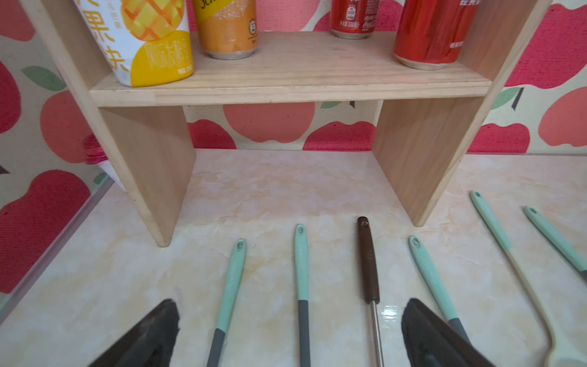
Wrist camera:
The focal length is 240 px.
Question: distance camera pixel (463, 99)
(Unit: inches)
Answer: 10.5 in

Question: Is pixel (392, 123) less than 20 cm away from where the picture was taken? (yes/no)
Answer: No

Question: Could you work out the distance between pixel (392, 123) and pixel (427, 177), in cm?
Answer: 12.4 cm

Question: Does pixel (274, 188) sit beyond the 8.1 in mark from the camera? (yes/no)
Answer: Yes

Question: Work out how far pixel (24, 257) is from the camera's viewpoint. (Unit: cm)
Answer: 35.1 cm

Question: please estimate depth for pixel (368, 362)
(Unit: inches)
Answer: 10.0 in

